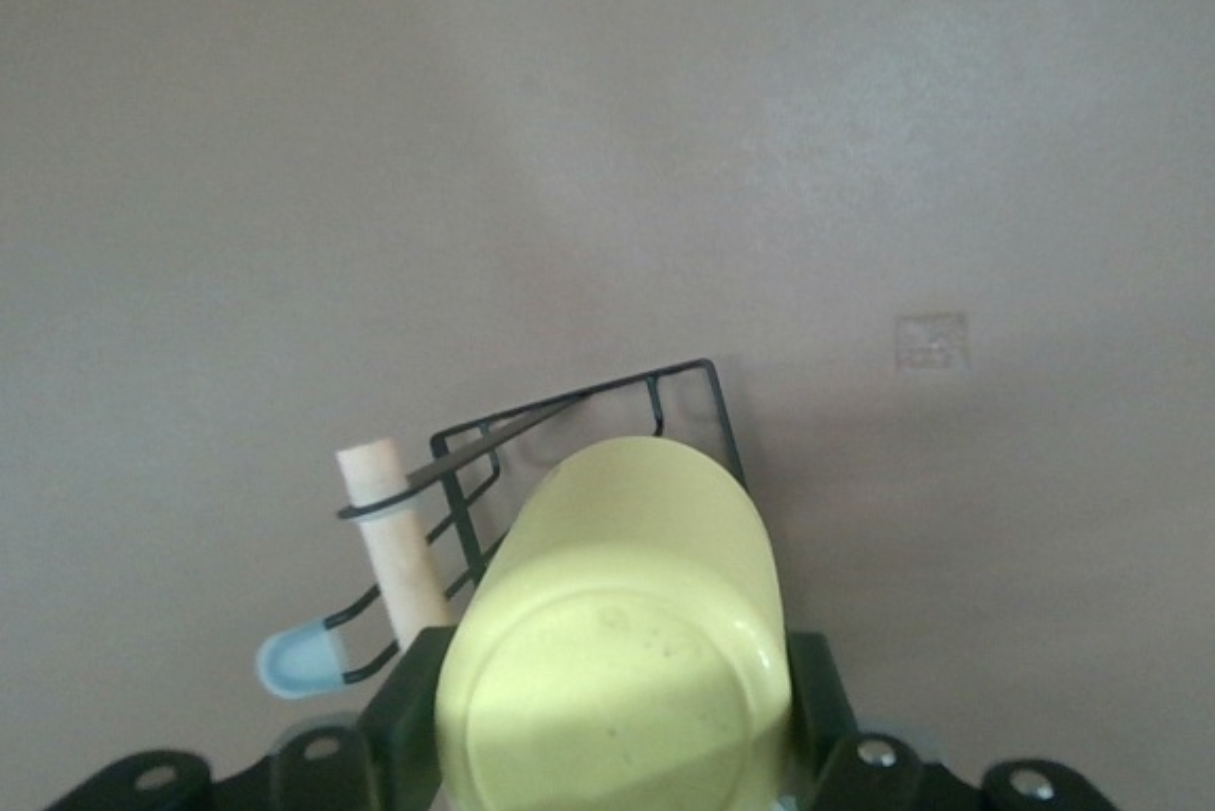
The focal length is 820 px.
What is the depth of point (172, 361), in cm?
39.6
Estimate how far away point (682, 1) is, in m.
0.34
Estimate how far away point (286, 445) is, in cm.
39.1
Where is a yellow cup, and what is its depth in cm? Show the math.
Position in the image: (614, 687)
Edge pixels: (447, 657), (784, 657)
Span in pixels = 784 − 447 = 337 px
Physical span ≈ 5.3 cm
Distance = focal length × physical span / span in pixels = 820 × 5.3 / 337 = 12.9 cm
